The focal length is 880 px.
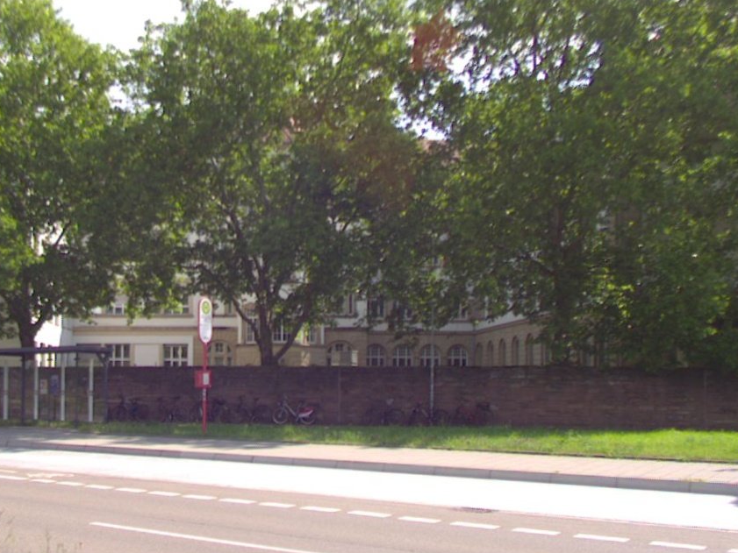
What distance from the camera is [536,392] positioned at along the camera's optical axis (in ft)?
112

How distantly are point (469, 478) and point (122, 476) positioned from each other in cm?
619

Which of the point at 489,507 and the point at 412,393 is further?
the point at 412,393

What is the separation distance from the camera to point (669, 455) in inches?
672

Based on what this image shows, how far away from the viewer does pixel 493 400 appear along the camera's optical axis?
34.1m

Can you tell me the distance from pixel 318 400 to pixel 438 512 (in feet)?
75.2

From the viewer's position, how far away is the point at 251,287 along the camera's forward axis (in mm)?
32238

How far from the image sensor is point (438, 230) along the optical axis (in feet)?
106

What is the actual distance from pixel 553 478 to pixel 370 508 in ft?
14.1

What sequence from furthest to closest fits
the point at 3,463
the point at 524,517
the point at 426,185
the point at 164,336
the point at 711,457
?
1. the point at 164,336
2. the point at 426,185
3. the point at 3,463
4. the point at 711,457
5. the point at 524,517

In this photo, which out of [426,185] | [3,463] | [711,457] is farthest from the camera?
[426,185]

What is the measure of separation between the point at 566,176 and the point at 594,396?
7.90 meters

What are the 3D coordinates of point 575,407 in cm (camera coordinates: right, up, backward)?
(743, -478, -3410)

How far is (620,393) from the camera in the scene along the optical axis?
34.2 metres

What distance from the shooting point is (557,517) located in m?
11.4

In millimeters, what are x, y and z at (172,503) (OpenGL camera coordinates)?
(-2664, -3013, -11550)

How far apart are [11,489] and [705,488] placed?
10.2 meters

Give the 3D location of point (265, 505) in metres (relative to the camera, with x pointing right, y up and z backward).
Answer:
(-1.39, -3.04, -11.77)

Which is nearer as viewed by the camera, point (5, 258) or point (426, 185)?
point (5, 258)

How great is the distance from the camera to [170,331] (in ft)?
215

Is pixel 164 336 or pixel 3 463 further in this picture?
pixel 164 336

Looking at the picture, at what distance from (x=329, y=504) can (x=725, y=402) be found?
85.4 ft

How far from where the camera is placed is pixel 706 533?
1030 centimetres
